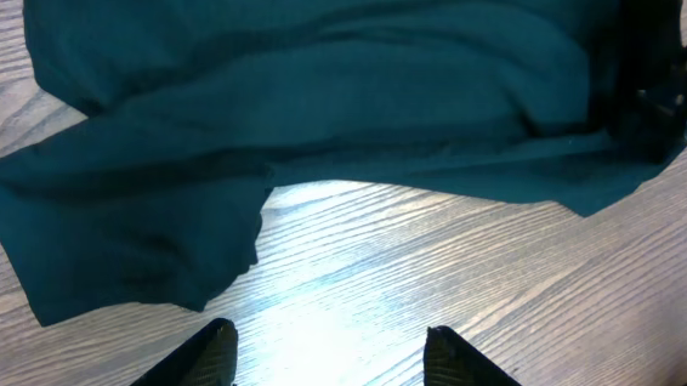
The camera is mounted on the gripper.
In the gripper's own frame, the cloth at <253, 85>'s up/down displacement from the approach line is 1.0 inches up.
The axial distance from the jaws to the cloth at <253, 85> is 8.0 inches.
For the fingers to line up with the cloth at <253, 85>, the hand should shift 2.1 inches left.
